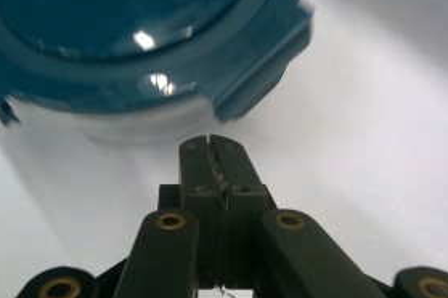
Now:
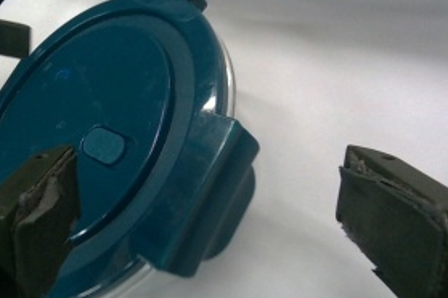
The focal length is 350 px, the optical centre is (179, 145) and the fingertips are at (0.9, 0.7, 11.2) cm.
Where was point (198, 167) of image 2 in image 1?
[270, 32]
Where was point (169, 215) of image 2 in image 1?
[237, 59]
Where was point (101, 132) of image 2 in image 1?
out of view
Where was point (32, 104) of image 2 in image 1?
out of view
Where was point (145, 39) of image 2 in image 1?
out of view
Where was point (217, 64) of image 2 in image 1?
out of view
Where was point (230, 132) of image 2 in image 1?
[303, 20]
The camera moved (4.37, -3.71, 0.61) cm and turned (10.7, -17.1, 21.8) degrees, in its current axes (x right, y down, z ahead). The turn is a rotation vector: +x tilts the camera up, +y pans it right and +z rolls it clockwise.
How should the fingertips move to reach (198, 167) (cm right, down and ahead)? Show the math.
Match in image 1: (270, 32)
Lens distortion: small
Without the rotation = (270, 32) rotated by (-10.7, 17.1, -21.8) degrees = (342, 44)
Disparity in x = 342 − 198 = 144 px
Pixels from centre = 342 − 179 = 163 px
Depth = (focal length × move right − pixels from centre × move ahead) / disparity = (350 × 4.37 − 163 × 0.61) / 144 = (1529.5 − 99.43) / 144 = 1430.07 / 144 = 9.9 cm
Right of the camera = (x − centre x) × depth / focal length = (198 − 179) × 9.9 / 350 = 0.5 cm
Down from the camera = (y − centre y) × depth / focal length = (167 − 145) × 9.9 / 350 = 0.6 cm
From the fingertips = (right, down, depth) − fingertips = (0.5, 0.6, 9.9) − (0.9, 0.7, 11.2) = (-0.4, -0.1, -1.3) cm
Between the fingers? yes
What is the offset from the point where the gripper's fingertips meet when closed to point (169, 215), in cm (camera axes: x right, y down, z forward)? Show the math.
Match in image 1: (237, 59)
Lens distortion: small
Without the rotation = (237, 59) rotated by (-10.7, 17.1, -21.8) degrees = (320, 84)
Disparity in x = 320 − 169 = 151 px
Pixels from centre = 320 − 179 = 141 px
Depth = (focal length × move right − pixels from centre × move ahead) / disparity = (350 × 4.37 − 141 × 0.61) / 151 = (1529.5 − 86.01) / 151 = 1443.49 / 151 = 9.6 cm
Right of the camera = (x − centre x) × depth / focal length = (169 − 179) × 9.6 / 350 = -0.3 cm
Down from the camera = (y − centre y) × depth / focal length = (215 − 145) × 9.6 / 350 = 1.9 cm
From the fingertips = (right, down, depth) − fingertips = (-0.3, 1.9, 9.6) − (0.9, 0.7, 11.2) = (-1.2, 1.2, -1.6) cm
Between the fingers? yes
